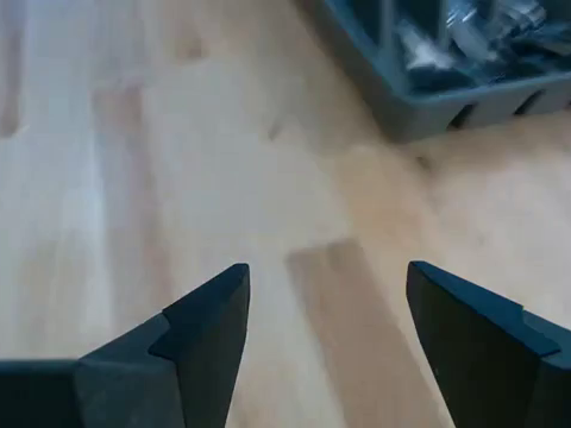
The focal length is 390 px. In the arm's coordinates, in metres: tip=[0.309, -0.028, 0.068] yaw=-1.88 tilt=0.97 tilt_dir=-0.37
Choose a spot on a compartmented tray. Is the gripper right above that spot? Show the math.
Compartmented tray: pixel (427, 101)
Where the gripper would land: (301, 359)
Offset right in the picture ≈ 0.069 m
Offset up in the picture ≈ 0.133 m
Picture right, in the arm's axes = (cos(yaw), sin(yaw)) = (cos(-1.88), sin(-1.88)) = (-0.304, -0.953)
Picture up, in the arm's axes = (-sin(yaw), cos(yaw)) = (0.953, -0.304)
Move = offset right * picture right + offset up * picture up = 0.069 * (-0.304, -0.953) + 0.133 * (0.953, -0.304) = (0.106, -0.106) m
Target = tip + move = (0.309, -0.028) + (0.106, -0.106) = (0.415, -0.134) m
Distance to move = sqrt(0.106^2 + (-0.106)^2) = 0.150 m
Lined up (within 0.02 m)? 0.150 >= 0.02, so no
